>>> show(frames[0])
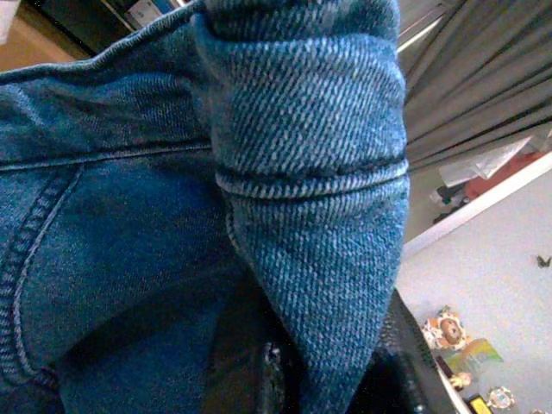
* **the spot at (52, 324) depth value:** 11.7 cm.
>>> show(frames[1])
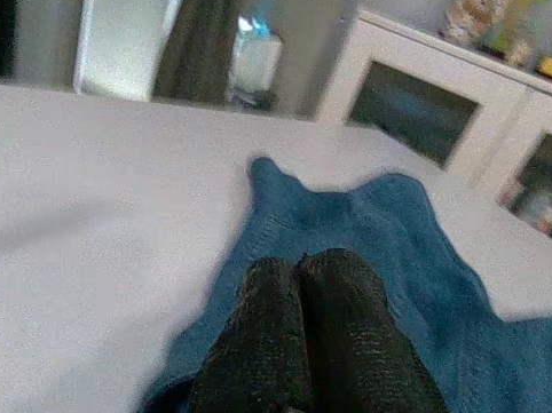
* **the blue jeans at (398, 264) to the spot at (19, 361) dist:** 22.6 cm.
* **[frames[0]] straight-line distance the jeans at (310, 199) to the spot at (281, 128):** 1.3 cm.
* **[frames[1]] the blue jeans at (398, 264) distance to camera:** 30.7 cm.
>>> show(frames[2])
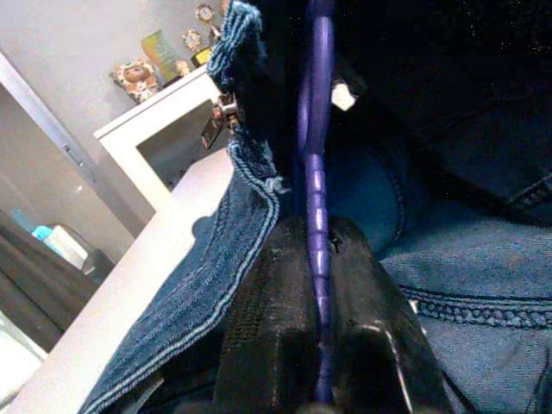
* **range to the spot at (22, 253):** 101.1 cm.
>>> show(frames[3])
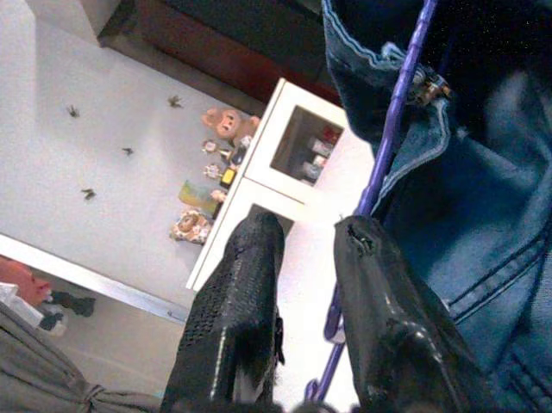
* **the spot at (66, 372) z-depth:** 106.6 cm.
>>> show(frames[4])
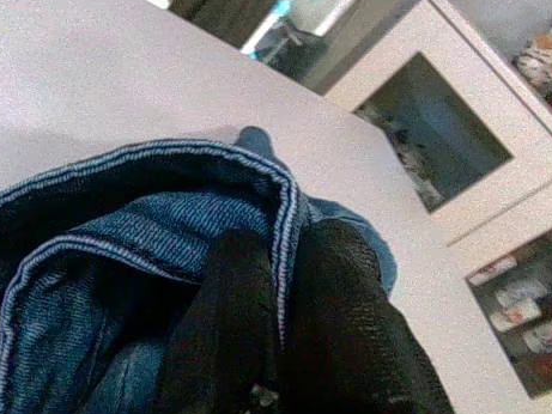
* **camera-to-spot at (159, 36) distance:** 46.8 cm.
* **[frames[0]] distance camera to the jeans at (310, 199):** 5.7 cm.
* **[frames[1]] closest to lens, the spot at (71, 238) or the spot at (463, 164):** The spot at (71, 238).
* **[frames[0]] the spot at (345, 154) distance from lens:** 5.9 cm.
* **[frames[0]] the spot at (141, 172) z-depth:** 10.1 cm.
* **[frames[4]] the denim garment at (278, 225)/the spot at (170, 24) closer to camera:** The denim garment at (278, 225).
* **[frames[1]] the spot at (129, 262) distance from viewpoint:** 29.7 cm.
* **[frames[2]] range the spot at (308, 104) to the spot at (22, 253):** 120.9 cm.
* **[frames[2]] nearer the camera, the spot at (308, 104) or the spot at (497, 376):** The spot at (308, 104).
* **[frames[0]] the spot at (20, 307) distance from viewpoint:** 11.3 cm.
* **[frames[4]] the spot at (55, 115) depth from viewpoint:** 30.6 cm.
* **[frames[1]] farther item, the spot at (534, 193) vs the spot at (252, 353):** The spot at (534, 193).
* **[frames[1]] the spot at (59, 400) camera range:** 19.7 cm.
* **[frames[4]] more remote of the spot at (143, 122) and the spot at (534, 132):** The spot at (534, 132).
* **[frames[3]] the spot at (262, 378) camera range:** 6.4 cm.
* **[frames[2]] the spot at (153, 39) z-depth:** 109.3 cm.
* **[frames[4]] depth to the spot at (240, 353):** 6.0 cm.
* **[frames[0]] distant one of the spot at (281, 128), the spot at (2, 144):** The spot at (2, 144).
